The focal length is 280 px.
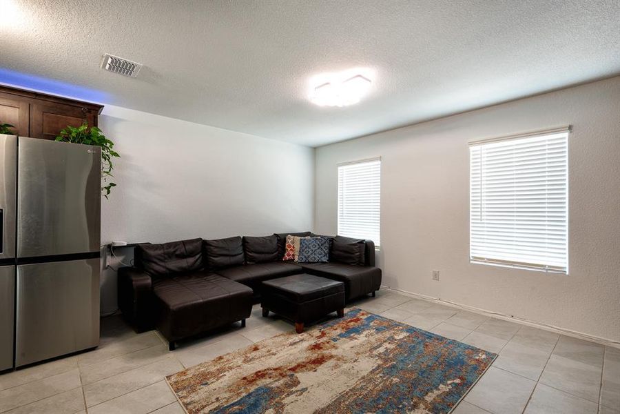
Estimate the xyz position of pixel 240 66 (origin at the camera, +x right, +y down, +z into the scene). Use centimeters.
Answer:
(-62, -126, 254)

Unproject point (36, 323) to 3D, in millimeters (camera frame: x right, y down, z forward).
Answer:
(-2253, 961, 2324)

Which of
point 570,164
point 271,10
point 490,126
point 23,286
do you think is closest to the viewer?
point 271,10

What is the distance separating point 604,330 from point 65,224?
5.11 metres

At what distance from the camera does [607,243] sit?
2.75 meters

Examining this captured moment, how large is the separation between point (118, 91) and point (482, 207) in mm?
4491

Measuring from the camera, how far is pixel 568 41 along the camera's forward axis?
213 cm

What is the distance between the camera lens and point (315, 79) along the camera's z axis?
9.20 feet

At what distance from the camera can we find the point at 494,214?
11.4 feet

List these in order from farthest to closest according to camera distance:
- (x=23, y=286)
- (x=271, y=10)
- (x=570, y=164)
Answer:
1. (x=570, y=164)
2. (x=23, y=286)
3. (x=271, y=10)

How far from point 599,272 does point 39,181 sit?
5.20m

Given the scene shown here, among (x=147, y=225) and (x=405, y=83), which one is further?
(x=147, y=225)

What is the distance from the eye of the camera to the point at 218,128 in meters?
4.45

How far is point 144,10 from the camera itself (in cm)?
185

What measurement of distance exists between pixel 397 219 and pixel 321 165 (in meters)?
2.04

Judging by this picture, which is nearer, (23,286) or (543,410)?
(543,410)

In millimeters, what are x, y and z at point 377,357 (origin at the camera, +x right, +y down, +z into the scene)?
(591, 1318, 2484)

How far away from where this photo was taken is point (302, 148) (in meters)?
5.66

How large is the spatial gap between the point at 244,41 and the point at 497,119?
10.1 ft

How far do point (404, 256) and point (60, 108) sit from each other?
4.59 m

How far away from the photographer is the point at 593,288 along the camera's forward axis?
2.80m

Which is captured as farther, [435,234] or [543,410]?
[435,234]

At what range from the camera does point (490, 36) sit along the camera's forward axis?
6.84ft
